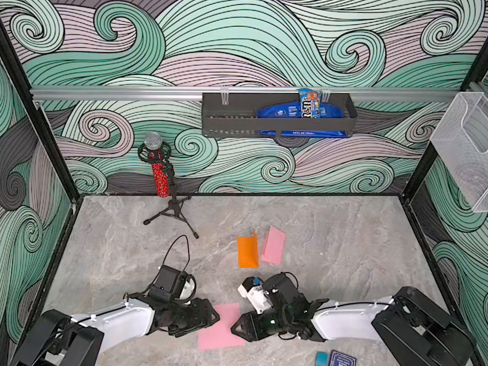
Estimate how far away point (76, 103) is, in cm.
101.8
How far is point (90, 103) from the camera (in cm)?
101.7
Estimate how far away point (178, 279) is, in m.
0.761
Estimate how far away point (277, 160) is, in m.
1.181
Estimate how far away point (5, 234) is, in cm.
90.1
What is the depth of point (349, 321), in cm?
59.1
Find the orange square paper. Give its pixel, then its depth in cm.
(247, 250), 107.7 cm
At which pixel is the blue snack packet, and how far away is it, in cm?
(308, 105), 91.9 cm
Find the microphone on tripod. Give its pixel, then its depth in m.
(155, 151), 1.009 m
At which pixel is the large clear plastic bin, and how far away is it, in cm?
(475, 147), 79.8 cm
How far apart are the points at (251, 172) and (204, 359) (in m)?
0.635
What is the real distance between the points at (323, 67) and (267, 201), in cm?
46.1
